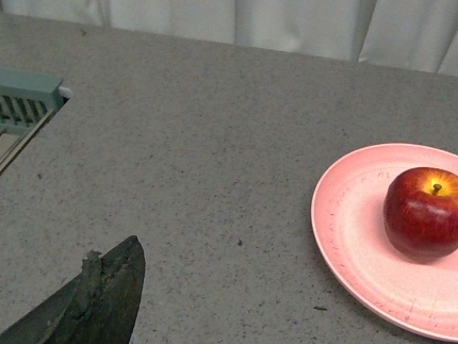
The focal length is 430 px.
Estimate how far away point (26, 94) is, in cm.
57.0
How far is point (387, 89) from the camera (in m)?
0.630
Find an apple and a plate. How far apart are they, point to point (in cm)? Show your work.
Apple: at (428, 210), depth: about 35.2 cm
Plate: at (450, 299), depth: about 37.1 cm
Gap across the image: about 8.4 cm
Depth gap = 37.1 - 35.2 = 1.9 cm
Total distance = sqrt(gap across the image^2 + depth gap^2) = sqrt(8.4^2 + 1.9^2) = 8.6 cm
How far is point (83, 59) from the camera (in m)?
0.629
